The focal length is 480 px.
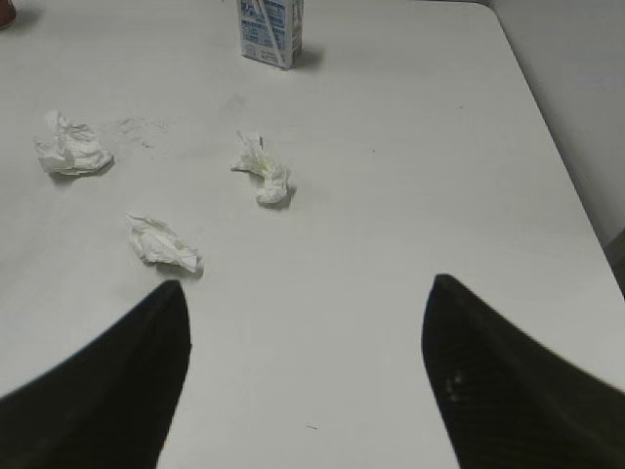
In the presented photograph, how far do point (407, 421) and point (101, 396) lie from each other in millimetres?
280

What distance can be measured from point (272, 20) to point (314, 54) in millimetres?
75

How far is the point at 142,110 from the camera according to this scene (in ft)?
1.59

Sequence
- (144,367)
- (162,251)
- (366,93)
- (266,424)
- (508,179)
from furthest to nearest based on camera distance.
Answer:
(366,93) > (508,179) > (162,251) > (266,424) > (144,367)

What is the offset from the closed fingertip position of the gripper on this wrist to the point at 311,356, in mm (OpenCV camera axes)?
(-1, 73, 216)

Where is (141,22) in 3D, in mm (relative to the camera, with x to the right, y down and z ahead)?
(-207, -231, 577)

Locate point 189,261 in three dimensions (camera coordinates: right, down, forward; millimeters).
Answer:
(-95, 34, 366)

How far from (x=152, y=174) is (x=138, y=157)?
26 mm

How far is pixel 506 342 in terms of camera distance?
0.287ft

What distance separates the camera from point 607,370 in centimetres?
34.3

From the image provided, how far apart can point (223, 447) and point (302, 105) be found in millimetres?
333

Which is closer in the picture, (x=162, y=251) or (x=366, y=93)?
(x=162, y=251)

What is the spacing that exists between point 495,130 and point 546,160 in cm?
5.7

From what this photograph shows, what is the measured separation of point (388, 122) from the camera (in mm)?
493

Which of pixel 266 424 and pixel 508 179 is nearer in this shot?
pixel 266 424

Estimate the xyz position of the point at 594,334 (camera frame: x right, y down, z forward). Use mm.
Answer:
(208, 88, 360)

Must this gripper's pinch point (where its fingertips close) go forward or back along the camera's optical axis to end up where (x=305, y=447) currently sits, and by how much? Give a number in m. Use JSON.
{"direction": "forward", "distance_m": 0.180}

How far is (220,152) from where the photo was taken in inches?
17.89

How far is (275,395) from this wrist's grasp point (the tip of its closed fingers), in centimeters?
22.1

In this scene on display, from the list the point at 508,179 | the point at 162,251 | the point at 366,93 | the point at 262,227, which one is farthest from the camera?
the point at 366,93

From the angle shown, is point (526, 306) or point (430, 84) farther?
point (430, 84)

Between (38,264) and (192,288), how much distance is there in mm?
121

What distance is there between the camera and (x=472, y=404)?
0.09m

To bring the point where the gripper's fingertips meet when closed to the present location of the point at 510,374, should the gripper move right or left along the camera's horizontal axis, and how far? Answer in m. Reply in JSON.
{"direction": "right", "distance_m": 0.033}

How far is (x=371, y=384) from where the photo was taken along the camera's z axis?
0.33 m

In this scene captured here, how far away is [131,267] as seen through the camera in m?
0.37

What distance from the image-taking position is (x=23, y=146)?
44.6cm
